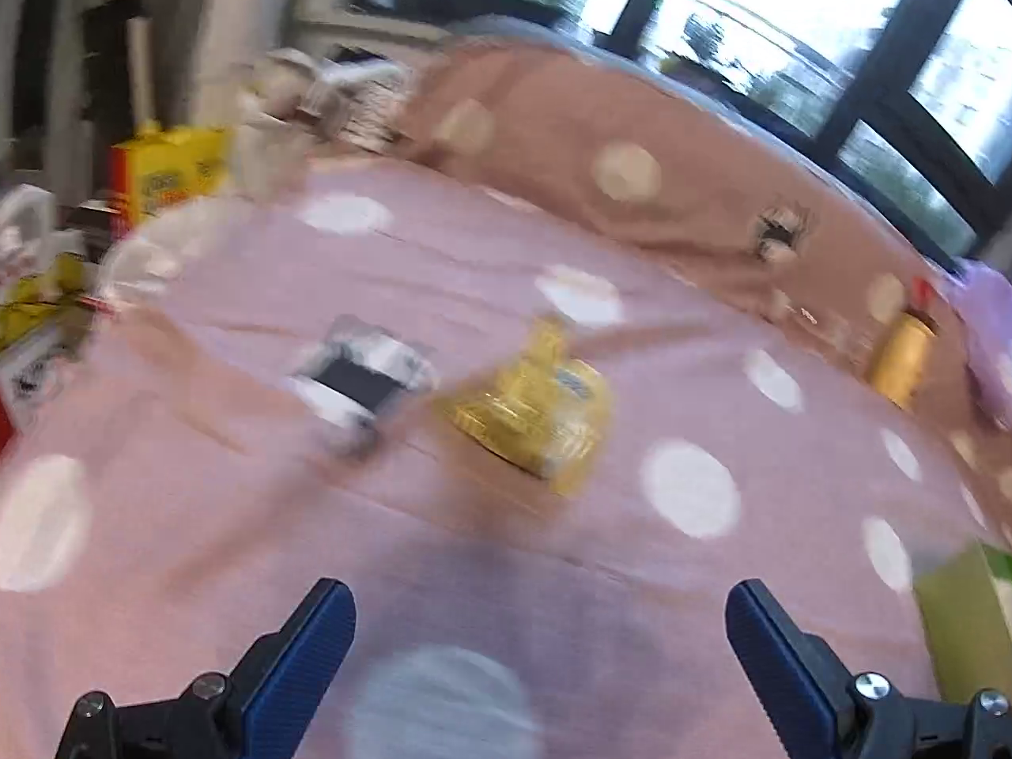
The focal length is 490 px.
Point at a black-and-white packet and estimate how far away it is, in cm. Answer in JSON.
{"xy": [356, 385], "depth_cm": 22.7}
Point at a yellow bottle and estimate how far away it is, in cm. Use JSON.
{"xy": [904, 353], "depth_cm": 51.4}
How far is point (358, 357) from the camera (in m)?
0.24
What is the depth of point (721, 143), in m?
0.45
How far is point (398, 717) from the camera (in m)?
0.14
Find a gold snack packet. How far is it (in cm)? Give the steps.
Pixel: (534, 417)
Edges: (500, 366), (591, 459)
Size in pixels = √((591 − 500)² + (459 − 366)²) = 130 px
True size ≈ 6.1 cm
Distance from the camera = focal length × true size / size in pixels = 490 × 6.1 / 130 = 23.0 cm
